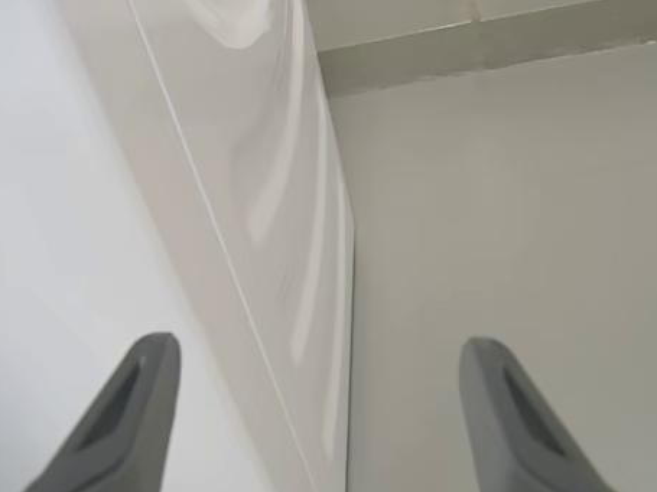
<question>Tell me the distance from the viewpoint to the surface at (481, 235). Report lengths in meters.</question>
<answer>I'd estimate 0.710 meters.</answer>
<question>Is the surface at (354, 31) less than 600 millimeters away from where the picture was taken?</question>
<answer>no</answer>
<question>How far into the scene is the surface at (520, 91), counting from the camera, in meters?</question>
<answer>About 0.912 meters from the camera.</answer>
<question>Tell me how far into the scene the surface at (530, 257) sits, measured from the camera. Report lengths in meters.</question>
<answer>I'd estimate 0.675 meters.</answer>
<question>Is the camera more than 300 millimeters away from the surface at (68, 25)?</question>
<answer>no</answer>
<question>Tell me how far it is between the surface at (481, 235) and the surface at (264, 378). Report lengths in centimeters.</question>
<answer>Approximately 42.9 centimeters.</answer>
